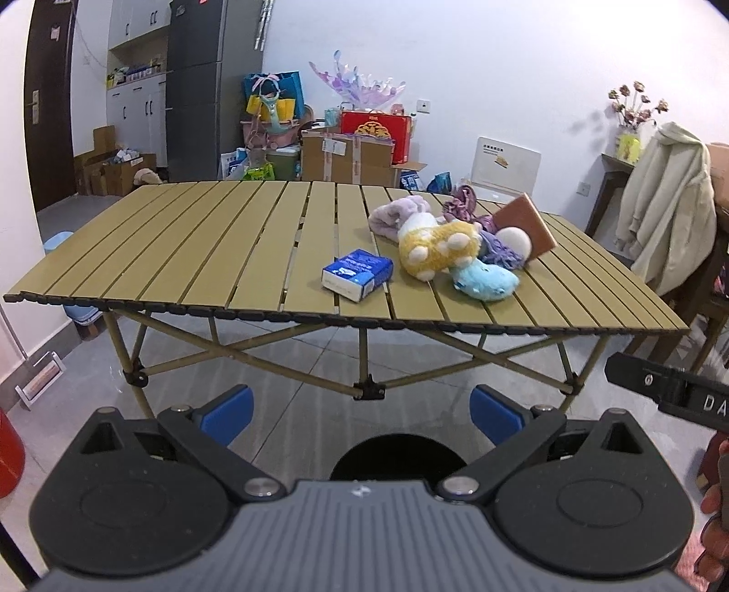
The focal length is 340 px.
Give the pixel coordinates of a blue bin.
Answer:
(57, 242)

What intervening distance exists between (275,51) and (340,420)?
98.91 inches

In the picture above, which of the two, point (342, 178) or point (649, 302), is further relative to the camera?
point (342, 178)

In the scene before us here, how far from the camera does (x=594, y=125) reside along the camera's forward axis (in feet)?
5.239

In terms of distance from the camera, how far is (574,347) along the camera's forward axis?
45.09 inches

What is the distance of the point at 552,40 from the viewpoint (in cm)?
139.9

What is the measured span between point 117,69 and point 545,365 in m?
4.027

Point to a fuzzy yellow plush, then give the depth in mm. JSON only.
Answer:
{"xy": [438, 251], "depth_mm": 392}

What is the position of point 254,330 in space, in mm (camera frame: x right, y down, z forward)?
(-351, 84, 1051)

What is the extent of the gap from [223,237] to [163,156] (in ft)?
8.626

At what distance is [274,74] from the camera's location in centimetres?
181.8

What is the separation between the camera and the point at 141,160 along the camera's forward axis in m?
2.230

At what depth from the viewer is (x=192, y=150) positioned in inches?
77.62

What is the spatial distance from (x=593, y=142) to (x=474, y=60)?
938 mm

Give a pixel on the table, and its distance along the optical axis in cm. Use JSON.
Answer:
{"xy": [192, 246], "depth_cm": 45.0}

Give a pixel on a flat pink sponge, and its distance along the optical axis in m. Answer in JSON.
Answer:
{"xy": [529, 226], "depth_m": 0.475}

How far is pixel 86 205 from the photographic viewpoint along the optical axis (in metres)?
2.039

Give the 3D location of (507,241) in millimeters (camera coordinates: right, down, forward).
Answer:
(215, -95, 473)

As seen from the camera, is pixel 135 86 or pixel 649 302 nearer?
pixel 649 302

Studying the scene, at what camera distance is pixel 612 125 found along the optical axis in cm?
154.3

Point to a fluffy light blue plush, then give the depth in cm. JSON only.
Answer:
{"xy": [485, 283], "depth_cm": 38.0}

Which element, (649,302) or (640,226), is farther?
(640,226)
